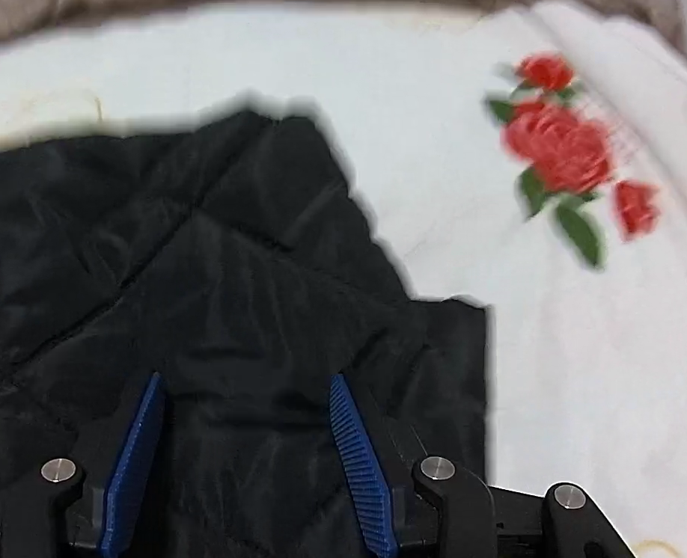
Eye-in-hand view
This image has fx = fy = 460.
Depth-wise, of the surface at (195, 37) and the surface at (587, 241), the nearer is the surface at (587, 241).
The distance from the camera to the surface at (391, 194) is 0.248 m.
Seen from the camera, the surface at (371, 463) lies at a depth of 0.085 m.
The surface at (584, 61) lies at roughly 0.318 m from the camera.
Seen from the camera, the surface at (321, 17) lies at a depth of 0.358 m.
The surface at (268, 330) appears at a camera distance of 0.136 m.
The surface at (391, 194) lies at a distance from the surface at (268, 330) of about 0.137 m.
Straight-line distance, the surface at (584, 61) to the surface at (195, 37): 0.328 m.
